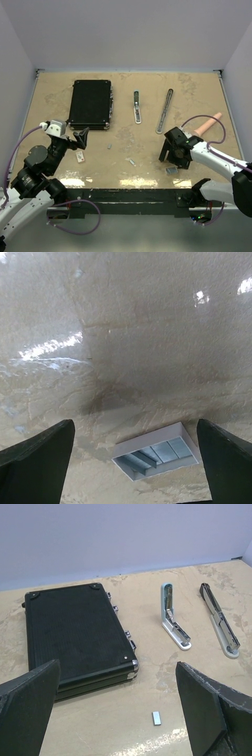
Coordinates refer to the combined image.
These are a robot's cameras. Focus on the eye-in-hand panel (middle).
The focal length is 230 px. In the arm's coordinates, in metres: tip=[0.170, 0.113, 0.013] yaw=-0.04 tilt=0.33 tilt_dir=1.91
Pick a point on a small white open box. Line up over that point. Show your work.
Small white open box: pixel (157, 451)
Spot straight below the gripper: (136, 417)
Error right in the image ~ 0.015 m
Error up in the image ~ -0.024 m
Image right, in the arm's axes = (cos(yaw), sin(yaw)) = (cos(-0.04), sin(-0.04)) = (0.999, -0.040)
Image up, in the arm's axes = (-sin(yaw), cos(yaw)) = (0.040, 0.999)
Move = error right * image right + error up * image up = 0.015 * (0.999, -0.040) + (-0.024) * (0.040, 0.999) = (0.014, -0.025) m
New position = tip + move = (0.170, 0.113) + (0.014, -0.025) = (0.184, 0.088) m
Length of the move = sqrt(0.014**2 + (-0.025)**2) = 0.029 m
Lined up before moving (within 0.02 m)? 0.029 >= 0.02, so no
